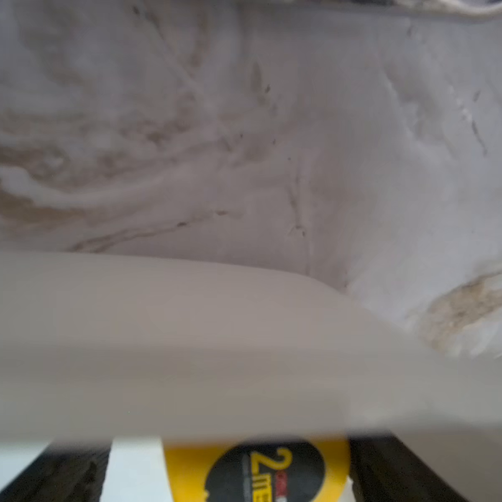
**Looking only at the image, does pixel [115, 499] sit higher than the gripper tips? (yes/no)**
no

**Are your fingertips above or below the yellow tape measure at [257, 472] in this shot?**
above

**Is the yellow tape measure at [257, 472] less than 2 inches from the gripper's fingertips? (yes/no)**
yes

